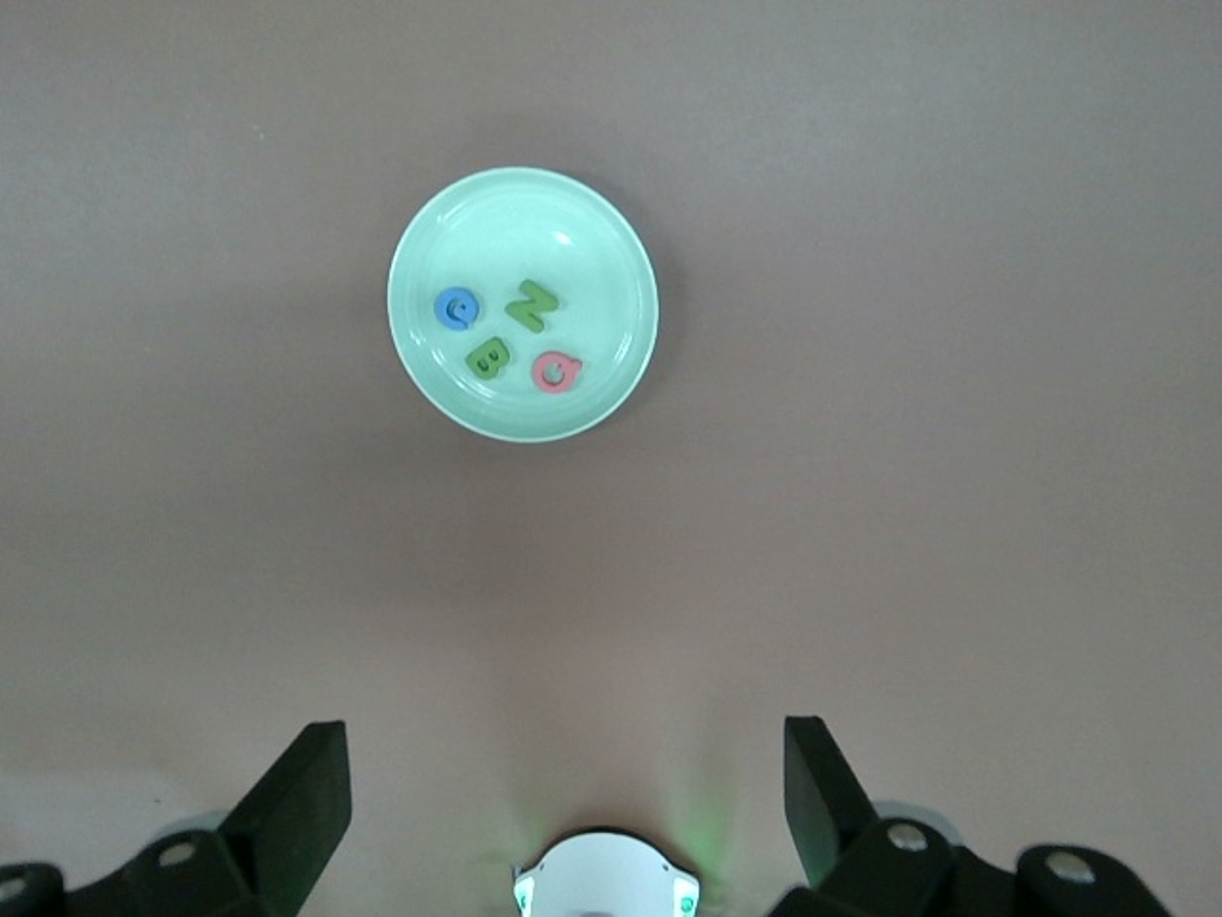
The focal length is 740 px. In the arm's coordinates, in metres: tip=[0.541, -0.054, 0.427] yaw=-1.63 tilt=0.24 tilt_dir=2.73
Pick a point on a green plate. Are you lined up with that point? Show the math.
Green plate: pixel (575, 232)
Spot straight below the gripper: (640, 360)
Gap right in the picture ~ -0.048 m
Gap up in the picture ~ 0.091 m
Picture right, in the arm's axes = (cos(yaw), sin(yaw)) = (cos(-1.63), sin(-1.63)) = (-0.059, -0.998)
Picture up, in the arm's axes = (-sin(yaw), cos(yaw)) = (0.998, -0.059)
Move = gap right * picture right + gap up * picture up = -0.048 * (-0.059, -0.998) + 0.091 * (0.998, -0.059) = (0.094, 0.043) m
Target = tip + move = (0.541, -0.054) + (0.094, 0.043) = (0.635, -0.011) m
Length of the move = sqrt(0.094**2 + 0.043**2) = 0.103 m
Lined up (within 0.02 m)? 0.103 >= 0.02, so no
